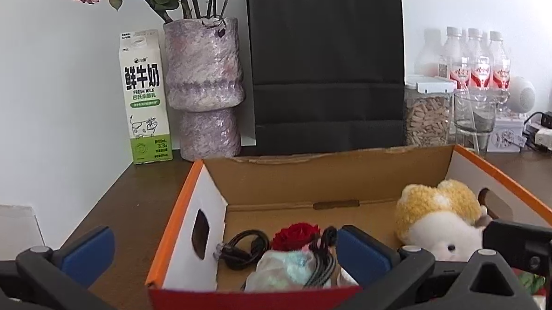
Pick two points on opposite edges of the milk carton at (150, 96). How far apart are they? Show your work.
True size: about 7.1 cm
Opposite edges: (124, 99), (165, 95)
Apparent size = sqrt((165 - 124)^2 + (99 - 95)^2) = 41 px
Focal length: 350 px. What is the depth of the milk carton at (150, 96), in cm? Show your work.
Depth = focal length * true size / apparent size = 350 * 7.1 / 41 = 60.6 cm
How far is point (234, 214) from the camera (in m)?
0.409
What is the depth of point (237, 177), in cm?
40.8
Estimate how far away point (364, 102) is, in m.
0.536
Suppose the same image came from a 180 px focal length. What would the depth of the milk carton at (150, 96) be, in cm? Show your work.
Depth = focal length * true size / apparent size = 180 * 7.1 / 41 = 31.2 cm
